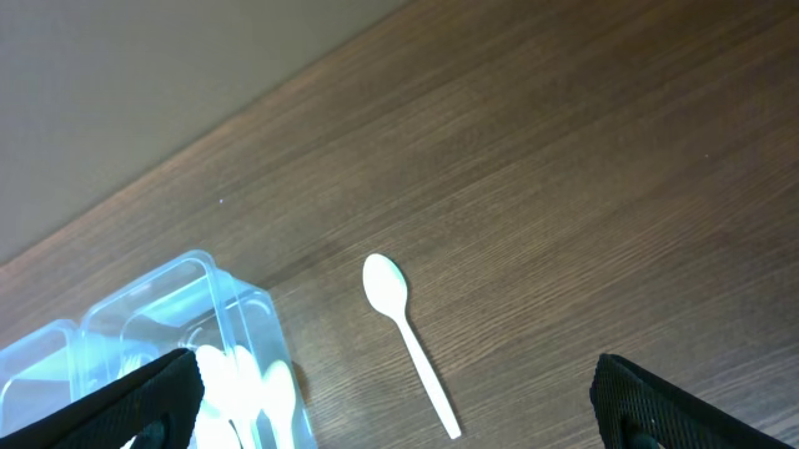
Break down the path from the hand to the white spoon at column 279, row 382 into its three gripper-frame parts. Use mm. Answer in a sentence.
To bring the fingertips to the white spoon at column 279, row 382, the gripper must move 105 mm left, 207 mm down and 195 mm forward.
